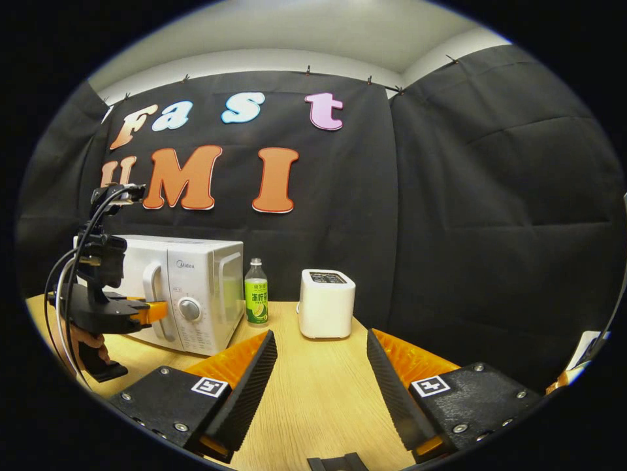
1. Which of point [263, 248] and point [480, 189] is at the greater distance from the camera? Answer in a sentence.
Seen from the camera, of point [263, 248] and point [480, 189] the further one is point [263, 248].
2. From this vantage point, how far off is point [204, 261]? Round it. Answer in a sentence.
The distance between the camera and point [204, 261] comes out to 29 centimeters.
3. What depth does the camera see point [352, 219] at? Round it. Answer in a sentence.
Point [352, 219] sits 78 centimeters from the camera.
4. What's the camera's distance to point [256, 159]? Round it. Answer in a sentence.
Point [256, 159] lies at roughly 73 centimeters from the camera.
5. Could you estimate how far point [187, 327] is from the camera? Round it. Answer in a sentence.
From where the picture was taken, point [187, 327] is about 28 centimeters away.
